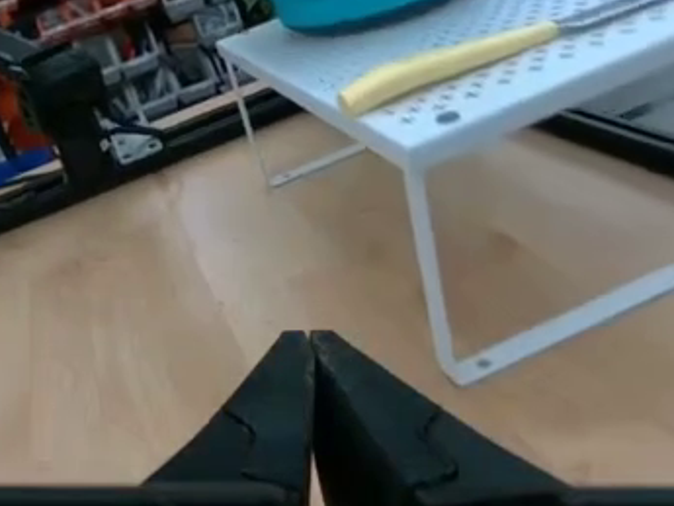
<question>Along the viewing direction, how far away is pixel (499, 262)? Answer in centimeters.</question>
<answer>40.8 centimeters</answer>
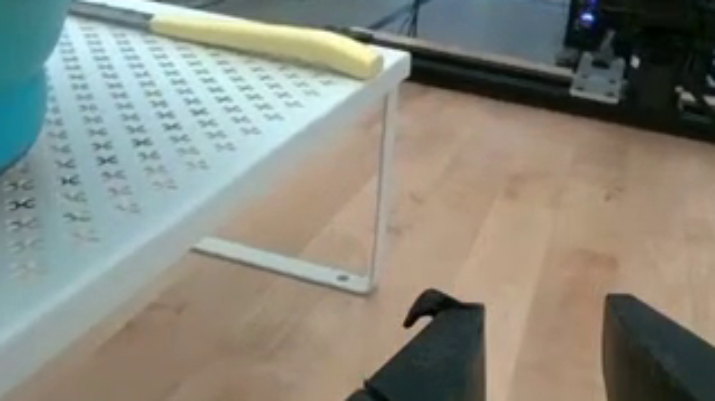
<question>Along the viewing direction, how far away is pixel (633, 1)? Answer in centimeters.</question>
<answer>51.1 centimeters</answer>
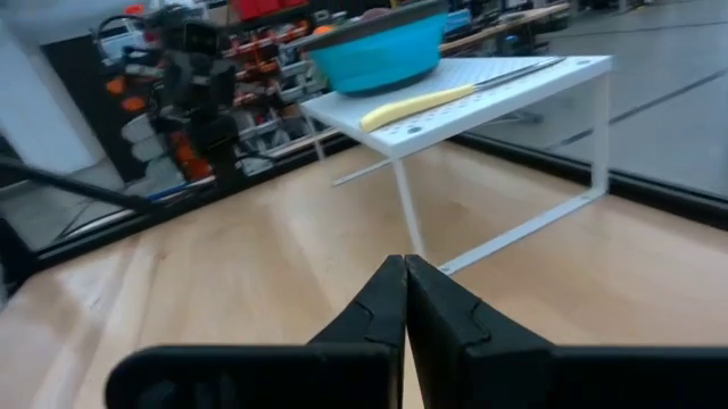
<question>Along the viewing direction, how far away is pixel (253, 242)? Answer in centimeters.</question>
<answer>49.3 centimeters</answer>
